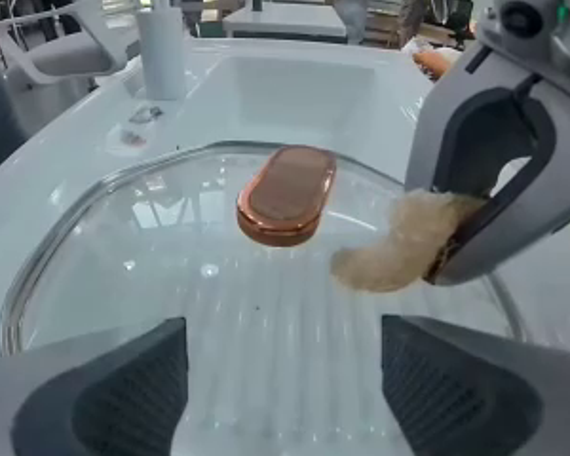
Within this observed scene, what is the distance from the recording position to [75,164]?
218 millimetres

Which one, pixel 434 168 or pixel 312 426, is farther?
pixel 312 426

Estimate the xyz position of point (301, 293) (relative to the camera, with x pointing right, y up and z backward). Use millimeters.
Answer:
(12, -48, -209)

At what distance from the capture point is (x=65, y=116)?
0.243 m

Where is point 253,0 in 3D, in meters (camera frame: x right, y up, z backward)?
(-0.140, 0.976, -0.979)

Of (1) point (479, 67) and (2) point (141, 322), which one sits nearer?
(1) point (479, 67)

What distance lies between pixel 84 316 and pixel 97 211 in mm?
83

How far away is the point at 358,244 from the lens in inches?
9.25

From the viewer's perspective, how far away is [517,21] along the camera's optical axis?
0.245 ft

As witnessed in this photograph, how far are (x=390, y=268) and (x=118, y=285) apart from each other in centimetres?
17.4

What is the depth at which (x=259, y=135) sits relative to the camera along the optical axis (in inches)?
21.19

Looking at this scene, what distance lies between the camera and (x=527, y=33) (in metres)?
0.076

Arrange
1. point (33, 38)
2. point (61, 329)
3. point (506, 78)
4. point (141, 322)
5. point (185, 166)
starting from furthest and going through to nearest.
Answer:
point (33, 38) > point (185, 166) > point (141, 322) > point (61, 329) > point (506, 78)

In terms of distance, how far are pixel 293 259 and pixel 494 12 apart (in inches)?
8.03

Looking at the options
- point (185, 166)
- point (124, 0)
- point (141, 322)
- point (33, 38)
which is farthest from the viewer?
point (33, 38)

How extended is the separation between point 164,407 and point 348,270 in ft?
0.283

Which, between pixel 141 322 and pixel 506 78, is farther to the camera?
pixel 141 322

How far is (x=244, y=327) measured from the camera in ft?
0.627

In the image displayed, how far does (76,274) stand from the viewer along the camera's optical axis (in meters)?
0.168

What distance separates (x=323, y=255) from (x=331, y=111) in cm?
41.7

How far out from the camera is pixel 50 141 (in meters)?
0.219

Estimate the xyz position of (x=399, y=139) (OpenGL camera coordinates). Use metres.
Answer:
(0.151, 0.112, -0.341)

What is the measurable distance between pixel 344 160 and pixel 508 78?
18.9 centimetres
